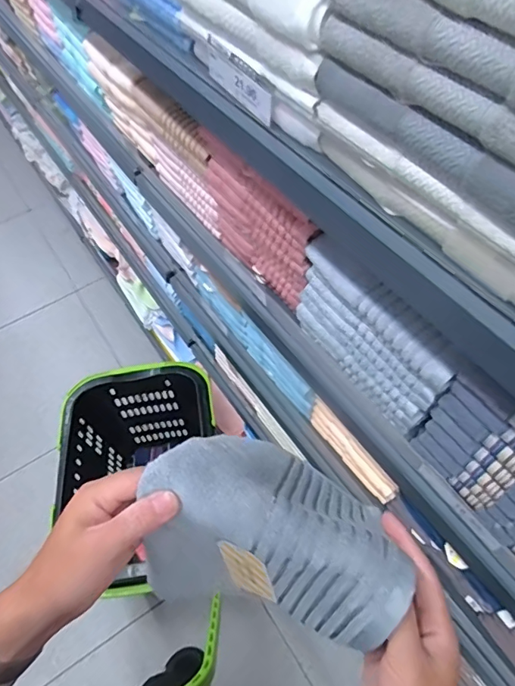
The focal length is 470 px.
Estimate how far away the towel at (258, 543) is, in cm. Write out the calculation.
Edge pixels: (136, 496), (415, 570)
Real span ≈ 22.2 cm
Span in pixels = sqrt((415 - 136)^2 + (570 - 496)^2) = 289 px
Depth = focal length * real span / span in pixels = 470 * 22.2 / 289 = 36.1 cm
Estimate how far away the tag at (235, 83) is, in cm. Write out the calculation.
Edge pixels: (208, 55), (271, 113)
Real span ≈ 7.7 cm
Span in pixels = sqrt((271 - 208)^2 + (113 - 55)^2) = 86 px
Depth = focal length * real span / span in pixels = 470 * 7.7 / 86 = 42.1 cm
